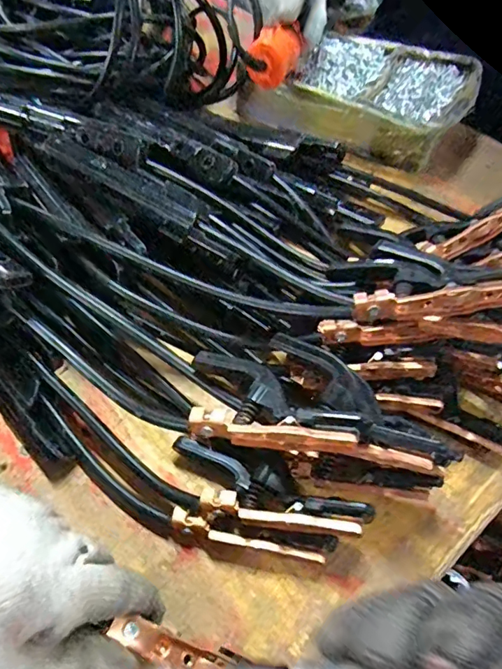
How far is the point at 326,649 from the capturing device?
0.513ft

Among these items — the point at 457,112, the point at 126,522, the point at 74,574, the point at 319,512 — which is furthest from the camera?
the point at 457,112

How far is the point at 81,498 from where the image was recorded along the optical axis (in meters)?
0.320

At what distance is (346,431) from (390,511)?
0.323 feet

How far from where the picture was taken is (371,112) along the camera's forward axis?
1.659 feet

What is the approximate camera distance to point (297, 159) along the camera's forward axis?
0.485 metres

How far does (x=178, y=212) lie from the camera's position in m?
0.355

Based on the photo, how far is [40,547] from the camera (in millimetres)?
208

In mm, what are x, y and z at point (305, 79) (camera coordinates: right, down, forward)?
(63, -293, 560)

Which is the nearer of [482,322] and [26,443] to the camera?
[482,322]

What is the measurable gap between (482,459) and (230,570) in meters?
0.192

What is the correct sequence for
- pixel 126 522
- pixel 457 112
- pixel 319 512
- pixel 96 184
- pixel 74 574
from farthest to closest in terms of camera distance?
pixel 457 112 → pixel 96 184 → pixel 126 522 → pixel 319 512 → pixel 74 574

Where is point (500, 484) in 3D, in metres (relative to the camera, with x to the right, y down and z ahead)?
(0.172, 0.103, 0.334)

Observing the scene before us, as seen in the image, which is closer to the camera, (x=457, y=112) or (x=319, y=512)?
(x=319, y=512)

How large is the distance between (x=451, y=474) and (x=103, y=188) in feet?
1.085

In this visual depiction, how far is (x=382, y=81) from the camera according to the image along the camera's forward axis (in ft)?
1.849

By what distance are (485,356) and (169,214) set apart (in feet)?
0.800

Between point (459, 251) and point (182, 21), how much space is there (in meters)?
0.362

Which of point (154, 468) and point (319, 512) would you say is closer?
point (319, 512)

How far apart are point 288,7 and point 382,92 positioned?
0.455 feet

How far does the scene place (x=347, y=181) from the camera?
1.633 ft

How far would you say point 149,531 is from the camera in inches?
12.24

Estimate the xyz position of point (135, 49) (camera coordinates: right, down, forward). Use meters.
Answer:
(-0.116, -0.285, 0.486)
